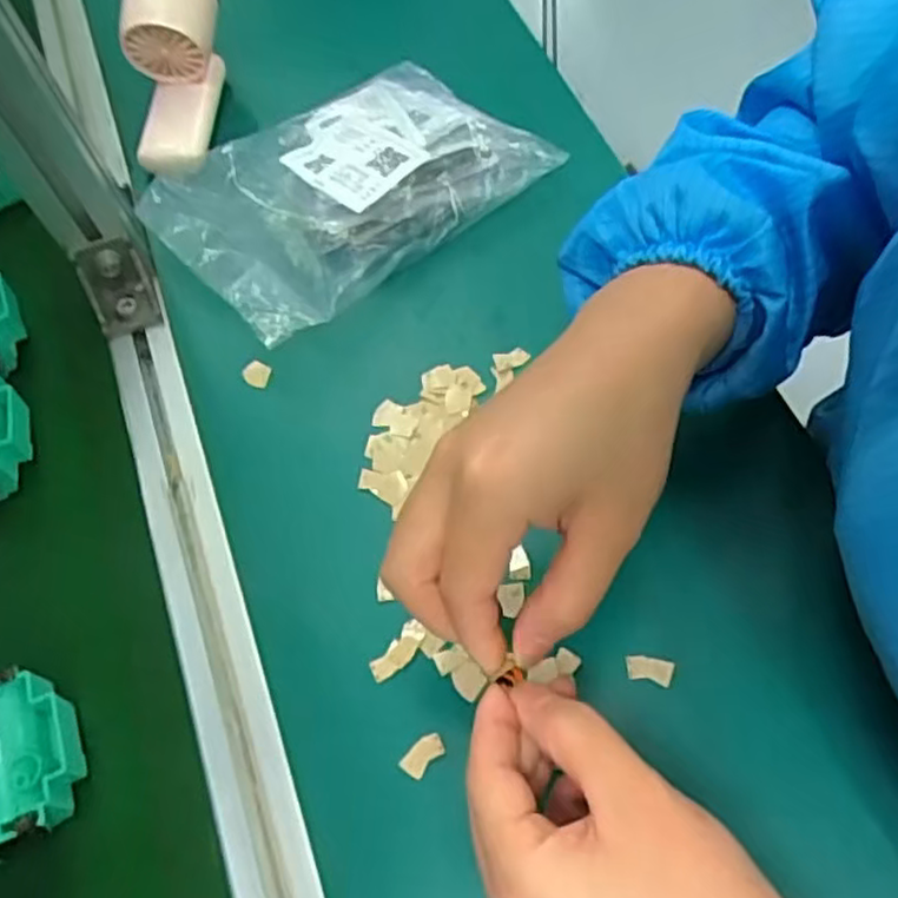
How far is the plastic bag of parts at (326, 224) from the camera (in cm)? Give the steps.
Edges: (137, 213), (567, 157)
Real size ~ 26.0 cm
Size in the image = sqrt((567 - 137)**2 + (213 - 157)**2) = 434 px
Focal length ~ 830 px
Depth = focal length * real size / size in the image = 830 * 26.0 / 434 = 49.7 cm
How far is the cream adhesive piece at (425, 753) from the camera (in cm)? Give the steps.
Edges: (440, 736), (405, 774)
Real size ~ 2.3 cm
Size in the image = sqrt((440 - 405)**2 + (774 - 736)**2) = 52 px
Depth = focal length * real size / size in the image = 830 * 2.3 / 52 = 36.7 cm
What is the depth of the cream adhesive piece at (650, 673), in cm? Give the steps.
Edges: (625, 663), (674, 675)
Real size ~ 2.3 cm
Size in the image = sqrt((674 - 625)**2 + (675 - 663)**2) = 50 px
Depth = focal length * real size / size in the image = 830 * 2.3 / 50 = 38.2 cm
